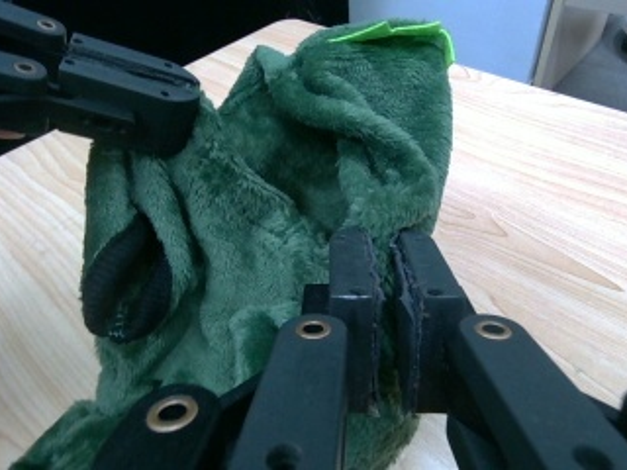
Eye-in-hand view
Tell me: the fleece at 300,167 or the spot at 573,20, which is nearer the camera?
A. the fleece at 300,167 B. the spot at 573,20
A
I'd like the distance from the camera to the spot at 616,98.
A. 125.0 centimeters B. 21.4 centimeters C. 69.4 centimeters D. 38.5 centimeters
A
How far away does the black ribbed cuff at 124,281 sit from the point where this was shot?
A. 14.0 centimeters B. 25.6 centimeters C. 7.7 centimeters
A
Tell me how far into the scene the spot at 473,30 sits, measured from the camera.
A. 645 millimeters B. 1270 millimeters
B
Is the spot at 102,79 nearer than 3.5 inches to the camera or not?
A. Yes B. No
B
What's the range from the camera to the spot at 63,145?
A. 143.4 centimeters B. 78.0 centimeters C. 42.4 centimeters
C
